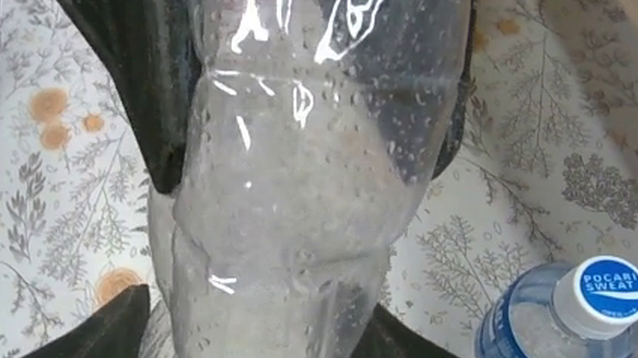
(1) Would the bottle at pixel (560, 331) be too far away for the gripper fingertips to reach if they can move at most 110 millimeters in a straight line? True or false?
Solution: True.
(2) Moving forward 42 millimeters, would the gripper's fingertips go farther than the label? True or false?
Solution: False.
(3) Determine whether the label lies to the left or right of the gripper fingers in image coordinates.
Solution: Right.
